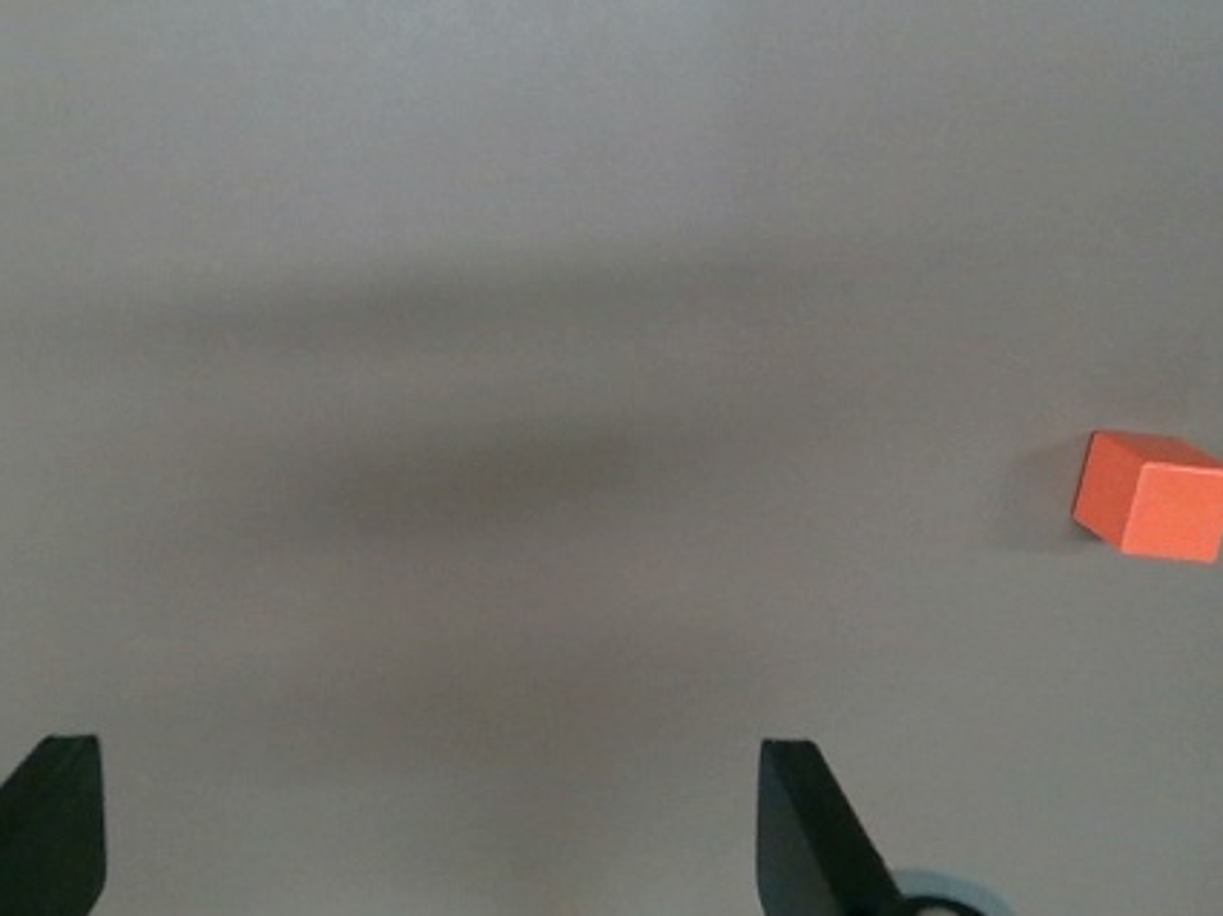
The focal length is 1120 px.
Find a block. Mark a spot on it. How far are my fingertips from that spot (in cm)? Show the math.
Where the fingertips would meet: at (436, 763), depth: about 16.4 cm
Block: at (1158, 495), depth: about 53.6 cm
Ahead = object depth - fingertip depth = 53.6 - 16.4 = 37.2 cm
Right of the fingertips: about 32.7 cm
Down from the fingertips: about 1.2 cm
Total distance = sqrt(ahead^2 + right^2 + down^2) = sqrt(37.2^2 + 32.7^2 + 1.2^2) = 49.5 cm
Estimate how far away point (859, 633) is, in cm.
60.5
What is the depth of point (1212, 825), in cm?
64.3
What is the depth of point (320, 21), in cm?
52.0
